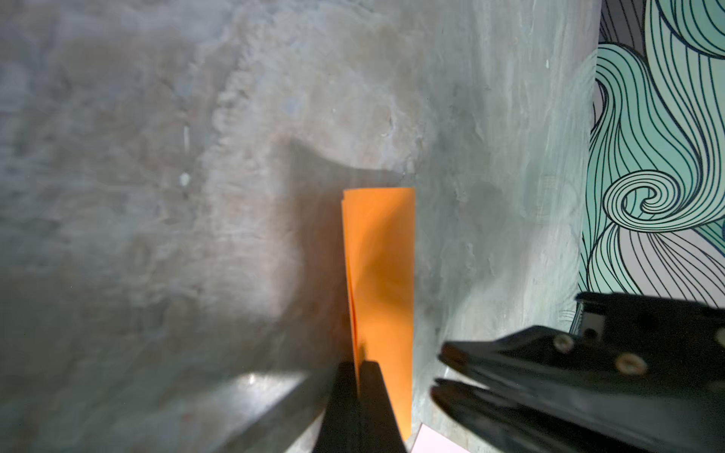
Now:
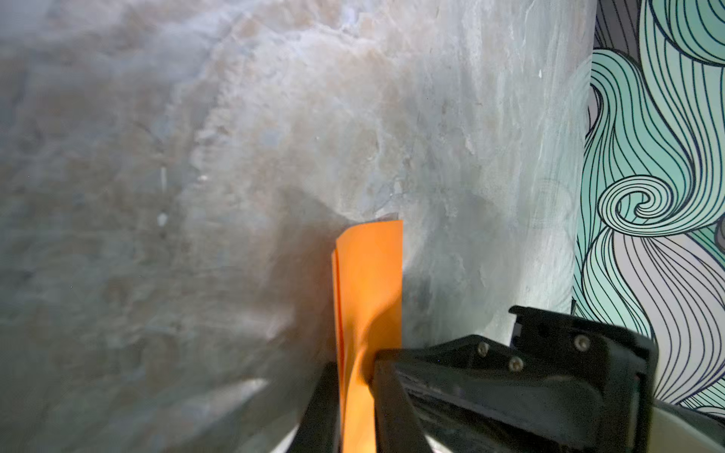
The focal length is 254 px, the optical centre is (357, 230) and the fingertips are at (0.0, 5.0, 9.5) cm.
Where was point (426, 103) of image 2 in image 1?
[437, 84]
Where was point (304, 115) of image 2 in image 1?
[322, 85]
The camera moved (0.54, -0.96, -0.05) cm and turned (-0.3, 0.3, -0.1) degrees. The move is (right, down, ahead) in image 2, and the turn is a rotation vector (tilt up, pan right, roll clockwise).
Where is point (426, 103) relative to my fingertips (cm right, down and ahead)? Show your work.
Match in image 1: (437, 84)
Lens distortion: small
Without the rotation = (437, 84) rotated by (0.3, -0.3, 0.1) degrees = (436, 83)
Parallax in y = 83 - 103 = -20 px
Pixels from centre = 83 - 230 = -147 px
Depth = (focal length × move down - pixels from centre × move ahead) / parallax = (254 × (-0.96) - (-147) × (-0.05)) / (-20) = (-243.84 - 7.35) / (-20) = -251.19 / (-20) = 12.6 cm
Right of the camera ≈ 3.4 cm
Down from the camera ≈ -5.9 cm
Offset = (right, down, depth) - fingertips = (3.4, -5.9, 12.6) - (0.0, 5.0, 9.5) = (3.4, -10.9, 3.1) cm
Would closing now pinch that exact spot? no
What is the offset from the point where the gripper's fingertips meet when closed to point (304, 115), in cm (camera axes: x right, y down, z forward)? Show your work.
Match in image 1: (322, 85)
Lens distortion: small
Without the rotation = (322, 85) rotated by (0.3, -0.3, 0.1) degrees = (321, 83)
Parallax in y = 83 - 115 = -32 px
Pixels from centre = 83 - 230 = -147 px
Depth = (focal length × move down - pixels from centre × move ahead) / parallax = (254 × (-0.96) - (-147) × (-0.05)) / (-32) = (-243.84 - 7.35) / (-32) = -251.19 / (-32) = 7.8 cm
Right of the camera ≈ -1.6 cm
Down from the camera ≈ -3.3 cm
Offset = (right, down, depth) - fingertips = (-1.6, -3.3, 7.8) - (0.0, 5.0, 9.5) = (-1.6, -8.3, -1.7) cm
Would closing now pinch that exact spot? no
